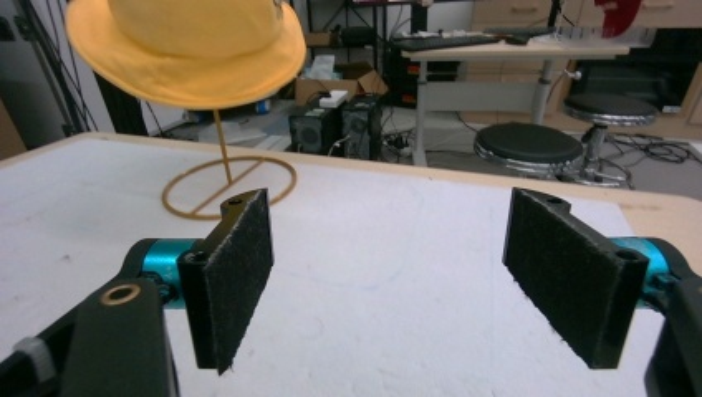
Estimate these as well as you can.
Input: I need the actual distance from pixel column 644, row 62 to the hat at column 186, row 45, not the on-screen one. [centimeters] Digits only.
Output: 270.6
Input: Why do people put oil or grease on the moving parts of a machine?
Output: It reduces friction, so the parts move smoothly and wear out more slowly.
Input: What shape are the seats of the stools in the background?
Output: Round and flat
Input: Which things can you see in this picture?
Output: A hat on a stand, a white-topped table, stools, a desk, a cardboard box, cables and gripper fingers
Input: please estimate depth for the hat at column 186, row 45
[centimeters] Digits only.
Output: 28.2
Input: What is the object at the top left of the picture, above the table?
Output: It is a yellow hat with a wide brim, resting on a stand.
